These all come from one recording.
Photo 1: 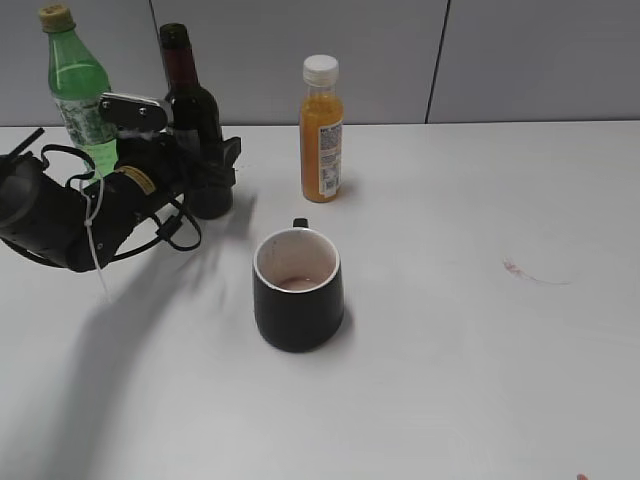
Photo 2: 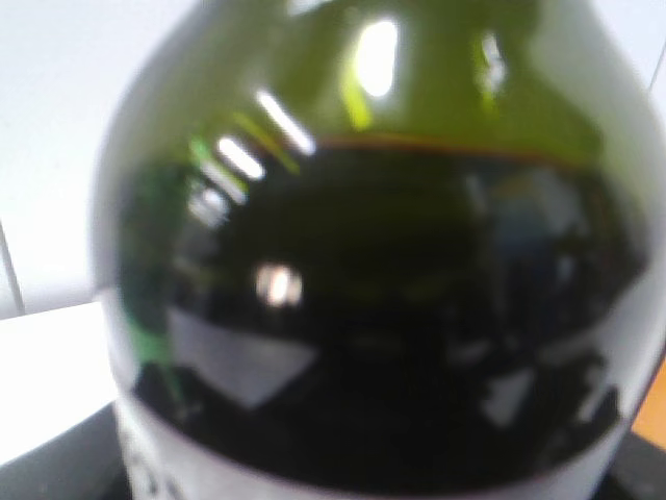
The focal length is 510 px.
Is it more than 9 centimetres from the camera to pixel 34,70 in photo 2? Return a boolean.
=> true
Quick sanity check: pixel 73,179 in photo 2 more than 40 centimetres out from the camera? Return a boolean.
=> false
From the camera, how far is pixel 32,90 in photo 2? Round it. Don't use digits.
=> twenty-two centimetres
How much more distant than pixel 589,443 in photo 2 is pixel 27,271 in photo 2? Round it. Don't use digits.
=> nineteen centimetres
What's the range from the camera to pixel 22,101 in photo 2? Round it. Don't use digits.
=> twenty-two centimetres
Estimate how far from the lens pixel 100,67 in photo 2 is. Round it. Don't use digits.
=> twenty-three centimetres
